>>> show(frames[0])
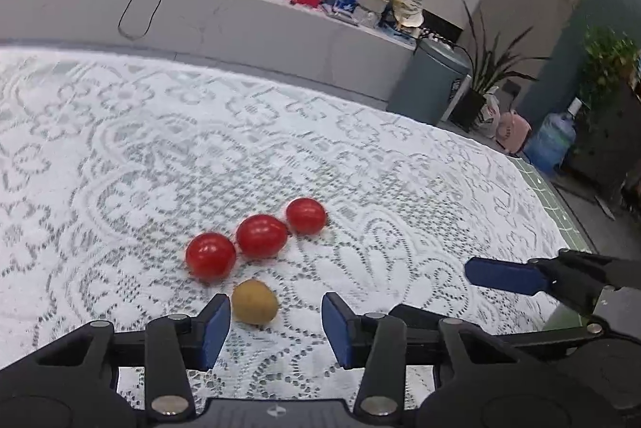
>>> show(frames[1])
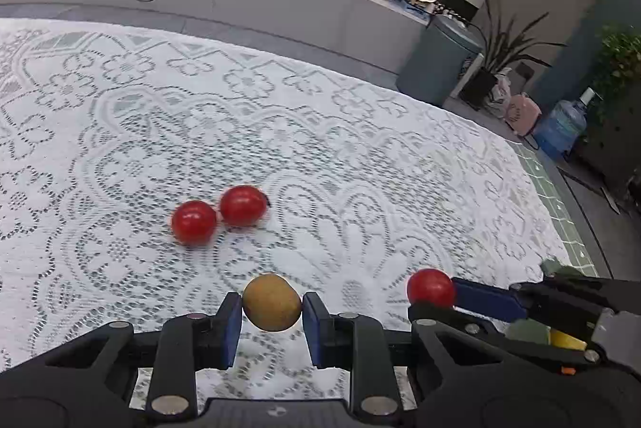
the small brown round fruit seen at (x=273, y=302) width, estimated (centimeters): 2.7
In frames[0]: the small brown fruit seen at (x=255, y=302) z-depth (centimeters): 20.2
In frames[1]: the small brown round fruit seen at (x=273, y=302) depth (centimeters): 14.6
